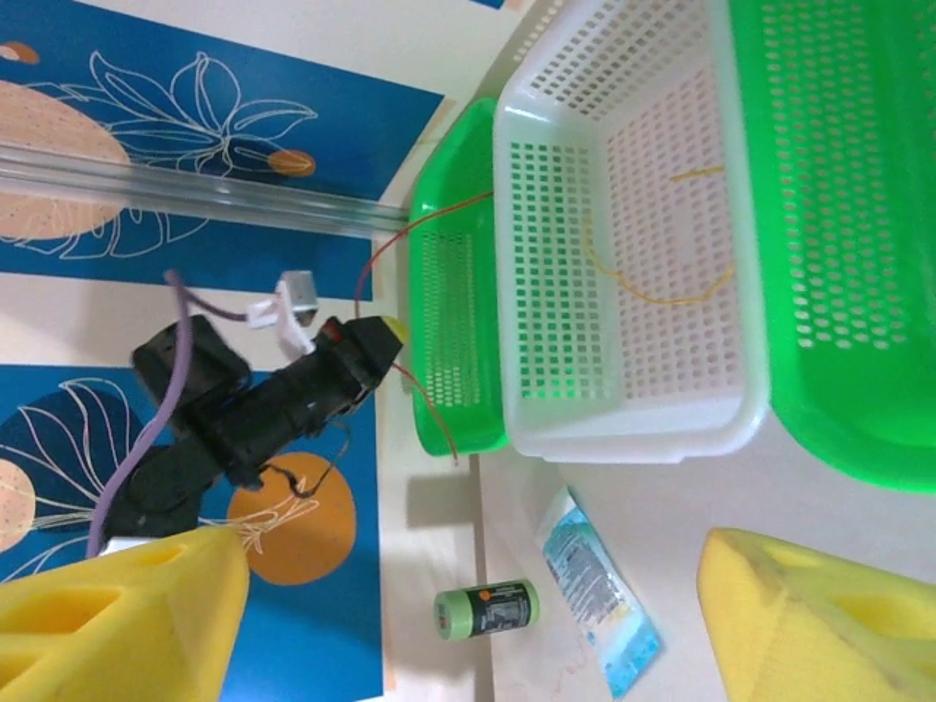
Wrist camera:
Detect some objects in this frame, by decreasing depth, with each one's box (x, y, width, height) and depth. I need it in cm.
1. green plastic basket: [410, 99, 96, 356], 76.6 cm
2. green cylindrical roll: [434, 581, 106, 60], 60.1 cm
3. white plastic basket: [494, 0, 274, 462], 51.1 cm
4. blue white packet: [537, 488, 124, 211], 50.0 cm
5. green plastic basket: [730, 0, 206, 491], 31.6 cm

